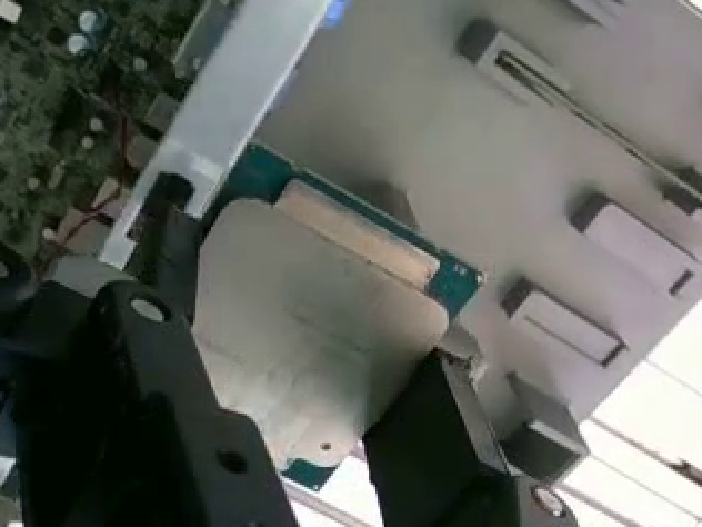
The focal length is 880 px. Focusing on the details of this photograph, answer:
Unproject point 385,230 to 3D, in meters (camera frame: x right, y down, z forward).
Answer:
(0.005, -0.005, 0.142)

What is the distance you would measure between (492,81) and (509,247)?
7.3cm

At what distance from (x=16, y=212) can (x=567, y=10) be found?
233mm

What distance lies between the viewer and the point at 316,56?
0.356 m

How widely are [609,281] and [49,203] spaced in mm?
245

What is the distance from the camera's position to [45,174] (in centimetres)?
35.2

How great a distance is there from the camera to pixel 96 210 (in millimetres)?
330

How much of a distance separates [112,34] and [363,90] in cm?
10.0

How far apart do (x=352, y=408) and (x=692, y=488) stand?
1.230 feet

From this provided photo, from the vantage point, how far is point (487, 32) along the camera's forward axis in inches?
13.78

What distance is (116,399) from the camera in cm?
9.3

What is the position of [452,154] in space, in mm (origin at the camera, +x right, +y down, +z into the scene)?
(40, -44, 378)

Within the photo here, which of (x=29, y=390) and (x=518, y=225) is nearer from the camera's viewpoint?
(x=29, y=390)

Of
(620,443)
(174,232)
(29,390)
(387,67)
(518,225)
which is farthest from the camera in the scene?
(620,443)

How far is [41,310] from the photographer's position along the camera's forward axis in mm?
107

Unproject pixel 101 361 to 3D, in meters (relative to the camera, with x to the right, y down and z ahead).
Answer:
(-0.029, 0.011, 0.099)

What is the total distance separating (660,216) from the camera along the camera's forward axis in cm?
39.7

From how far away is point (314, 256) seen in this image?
0.139m

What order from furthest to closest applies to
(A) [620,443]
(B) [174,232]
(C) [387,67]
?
(A) [620,443] > (C) [387,67] > (B) [174,232]

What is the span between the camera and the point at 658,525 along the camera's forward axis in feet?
1.565

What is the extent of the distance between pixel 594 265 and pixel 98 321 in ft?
1.074

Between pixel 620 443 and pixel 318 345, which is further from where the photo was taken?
pixel 620 443

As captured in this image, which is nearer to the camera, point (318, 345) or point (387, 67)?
point (318, 345)
